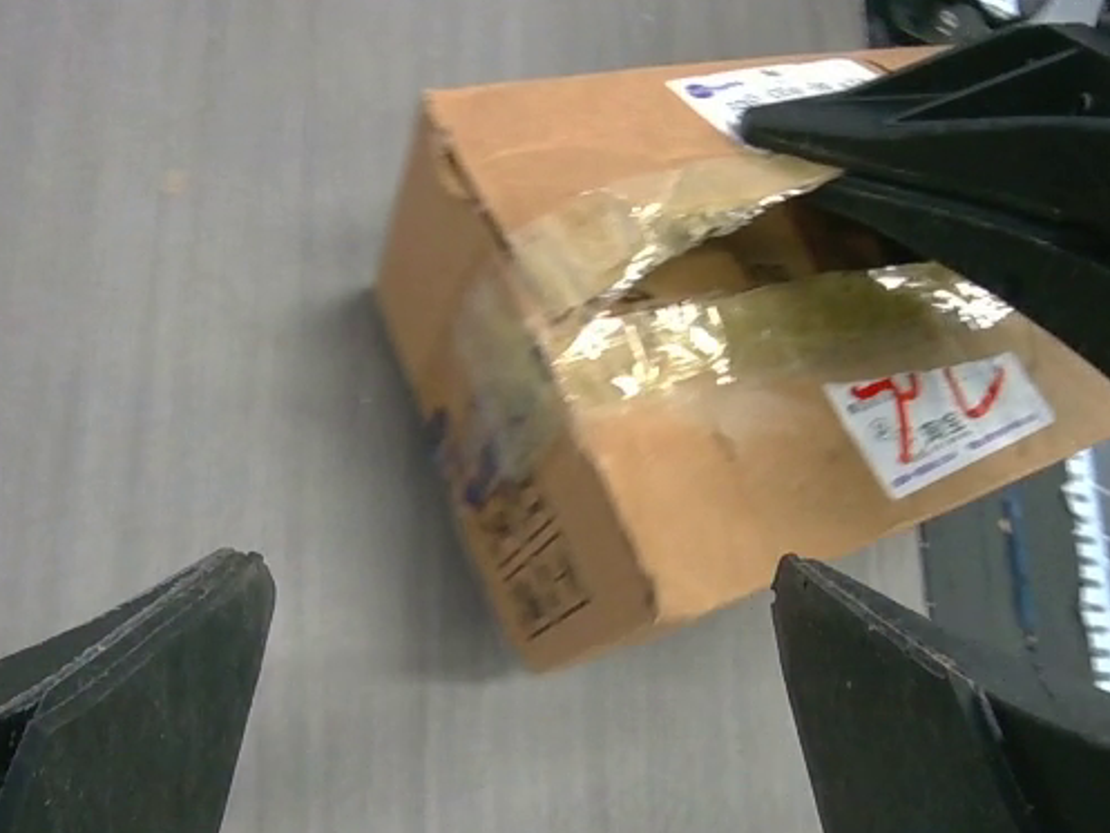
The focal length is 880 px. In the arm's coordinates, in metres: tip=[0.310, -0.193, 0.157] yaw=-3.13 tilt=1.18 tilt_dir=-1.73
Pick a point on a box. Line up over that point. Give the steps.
Box: at (639, 342)
Spot straight below the gripper: (355, 641)
Error right in the image ≈ 0.047 m
Error up in the image ≈ 0.066 m
Image right, in the arm's axes = (cos(yaw), sin(yaw)) = (cos(-3.13), sin(-3.13)) = (-1.000, -0.012)
Image up, in the arm's axes = (-sin(yaw), cos(yaw)) = (0.012, -1.000)
Move = error right · image right + error up · image up = 0.047 · (-1.000, -0.012) + 0.066 · (0.012, -1.000) = (-0.046, -0.067) m
New position = tip + move = (0.310, -0.193) + (-0.046, -0.067) = (0.264, -0.260) m
Length of the move = √((-0.046)² + (-0.067)²) = 0.081 m
Lined up already (within 0.02 m)? 0.081 ≥ 0.02, so no
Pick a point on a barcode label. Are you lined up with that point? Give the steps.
Barcode label: at (720, 97)
Spot straight below the gripper: (355, 641)
Error right in the image ≈ 0.074 m
Error up in the image ≈ 0.145 m
Image right, in the arm's axes = (cos(yaw), sin(yaw)) = (cos(-3.13), sin(-3.13)) = (-1.000, -0.012)
Image up, in the arm's axes = (-sin(yaw), cos(yaw)) = (0.012, -1.000)
Move = error right · image right + error up · image up = 0.074 · (-1.000, -0.012) + 0.145 · (0.012, -1.000) = (-0.072, -0.146) m
New position = tip + move = (0.310, -0.193) + (-0.072, -0.146) = (0.238, -0.339) m
Length of the move = √((-0.072)² + (-0.146)²) = 0.163 m
Lined up (within 0.02 m)? 0.163 ≥ 0.02, so no
